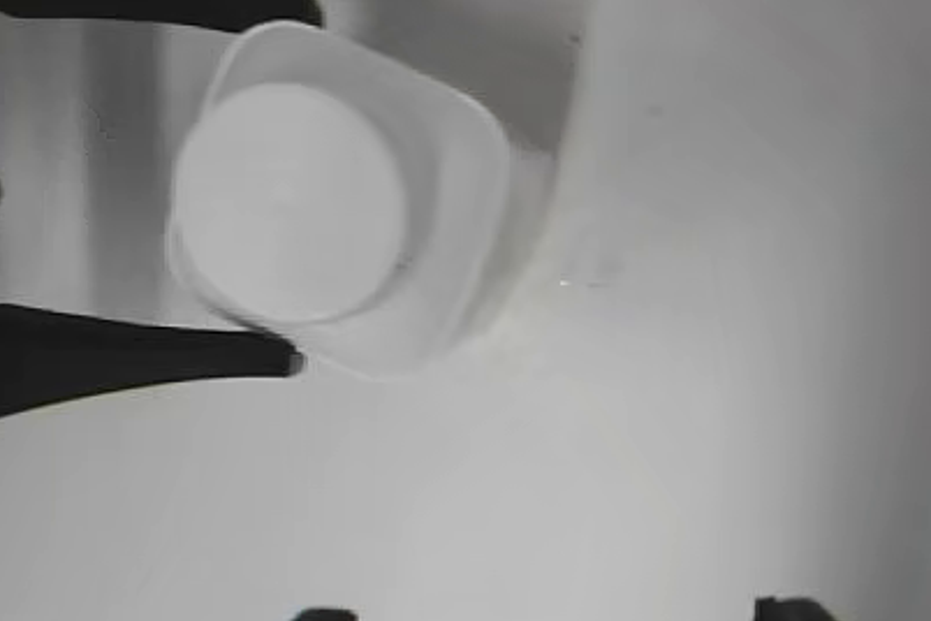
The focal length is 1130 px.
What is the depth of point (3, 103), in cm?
30.8
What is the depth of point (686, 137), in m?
0.29
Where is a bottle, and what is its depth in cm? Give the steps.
Pixel: (459, 193)
Edges: (190, 132), (490, 272)
Apparent size = √((490 − 190)² + (272 − 132)²) = 331 px
Actual size ≈ 5.7 cm
Depth = focal length × actual size / apparent size = 1130 × 5.7 / 331 = 19.5 cm
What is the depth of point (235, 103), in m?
0.18
